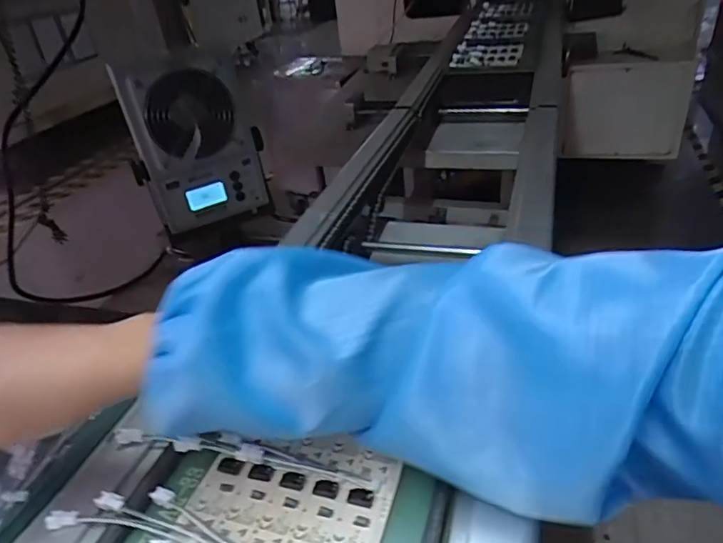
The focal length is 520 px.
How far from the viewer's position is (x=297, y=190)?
1966 millimetres

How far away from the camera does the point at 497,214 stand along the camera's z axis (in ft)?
3.778

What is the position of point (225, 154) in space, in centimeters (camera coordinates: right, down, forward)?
(-18.3, -15.8, 70.7)

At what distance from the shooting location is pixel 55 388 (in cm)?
29.9

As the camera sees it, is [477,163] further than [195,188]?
Yes

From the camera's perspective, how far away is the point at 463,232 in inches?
31.46

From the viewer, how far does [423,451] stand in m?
0.309

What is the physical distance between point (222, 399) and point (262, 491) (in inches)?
3.99

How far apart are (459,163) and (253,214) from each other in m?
0.443

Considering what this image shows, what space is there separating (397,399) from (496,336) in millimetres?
70

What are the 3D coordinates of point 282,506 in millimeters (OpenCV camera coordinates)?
(-51, 152, 339)

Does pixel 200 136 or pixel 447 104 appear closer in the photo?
pixel 200 136

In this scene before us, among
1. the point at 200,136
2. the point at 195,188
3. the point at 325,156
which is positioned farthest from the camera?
the point at 325,156

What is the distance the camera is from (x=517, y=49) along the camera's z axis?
101.2 centimetres

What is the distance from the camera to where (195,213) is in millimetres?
732

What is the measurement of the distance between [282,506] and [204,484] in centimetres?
6.0

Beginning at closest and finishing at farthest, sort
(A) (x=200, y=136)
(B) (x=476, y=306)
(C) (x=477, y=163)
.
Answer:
(B) (x=476, y=306), (A) (x=200, y=136), (C) (x=477, y=163)

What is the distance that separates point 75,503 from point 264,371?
0.190 meters

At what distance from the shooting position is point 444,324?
0.283m

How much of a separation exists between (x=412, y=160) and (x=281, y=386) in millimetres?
804

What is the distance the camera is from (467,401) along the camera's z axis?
0.953ft

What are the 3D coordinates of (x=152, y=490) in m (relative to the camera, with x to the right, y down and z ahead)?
(-0.140, 0.147, 0.351)

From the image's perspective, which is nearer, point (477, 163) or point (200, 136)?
point (200, 136)
